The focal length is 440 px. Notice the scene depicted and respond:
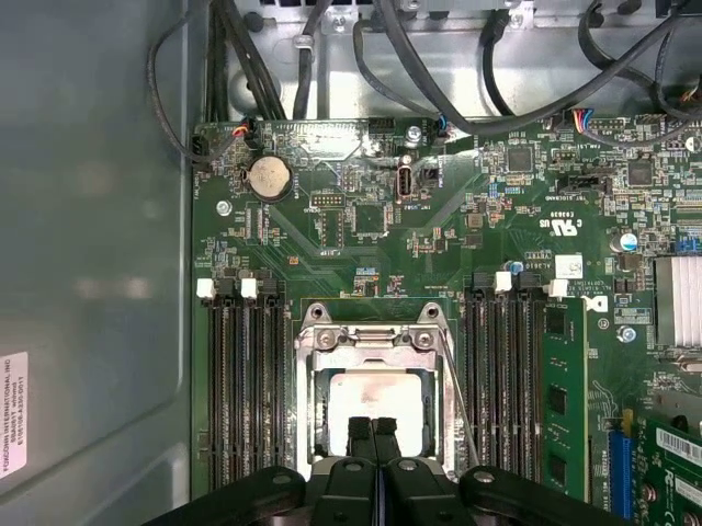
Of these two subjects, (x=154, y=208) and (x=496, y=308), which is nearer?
(x=154, y=208)

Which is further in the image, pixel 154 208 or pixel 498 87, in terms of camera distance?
pixel 498 87

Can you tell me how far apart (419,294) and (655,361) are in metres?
0.117

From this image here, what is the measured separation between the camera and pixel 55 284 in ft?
0.409

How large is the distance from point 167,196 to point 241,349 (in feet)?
0.260

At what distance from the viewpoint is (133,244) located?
167 mm

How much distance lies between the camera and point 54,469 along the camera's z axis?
4.85 inches

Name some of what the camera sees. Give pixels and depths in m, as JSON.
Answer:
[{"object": "green circuit board", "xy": [362, 252], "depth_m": 0.213}]

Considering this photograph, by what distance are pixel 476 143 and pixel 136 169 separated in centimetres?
15.4

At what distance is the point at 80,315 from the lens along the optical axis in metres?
0.136

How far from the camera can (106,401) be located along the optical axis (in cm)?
14.9

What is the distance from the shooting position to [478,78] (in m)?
0.228

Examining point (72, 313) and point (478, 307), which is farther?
point (478, 307)

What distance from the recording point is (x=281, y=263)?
21.4 cm

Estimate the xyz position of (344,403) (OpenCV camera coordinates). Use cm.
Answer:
(-0.2, 6.3, 20.2)

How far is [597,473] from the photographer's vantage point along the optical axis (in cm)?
20.4

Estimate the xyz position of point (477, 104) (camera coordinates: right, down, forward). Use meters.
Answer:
(0.068, -0.086, 0.227)

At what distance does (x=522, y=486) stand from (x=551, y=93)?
20.0 centimetres
